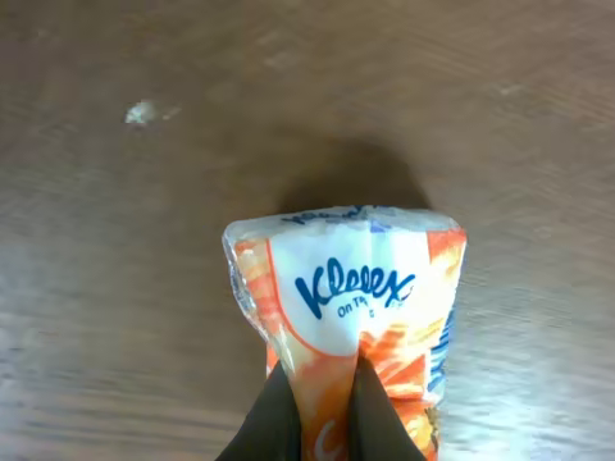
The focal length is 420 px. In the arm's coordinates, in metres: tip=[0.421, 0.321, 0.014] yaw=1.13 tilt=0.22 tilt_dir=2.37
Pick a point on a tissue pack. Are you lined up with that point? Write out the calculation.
Tissue pack: at (345, 288)
Spot straight below the gripper: (320, 381)
Error right in the picture ≈ 0.003 m
Error up in the picture ≈ 0.028 m
Picture right, in the arm's axes = (cos(yaw), sin(yaw)) = (cos(1.13), sin(1.13)) = (0.427, 0.904)
Picture up, in the arm's axes = (-sin(yaw), cos(yaw)) = (-0.904, 0.427)
Move = error right · picture right + error up · picture up = 0.003 · (0.427, 0.904) + 0.028 · (-0.904, 0.427) = (-0.024, 0.015) m
New position = tip + move = (0.421, 0.321) + (-0.024, 0.015) = (0.397, 0.336) m
Distance to move = √((-0.024)² + 0.015²) = 0.028 m
Lined up (within 0.02 m)? 0.028 ≥ 0.02, so no
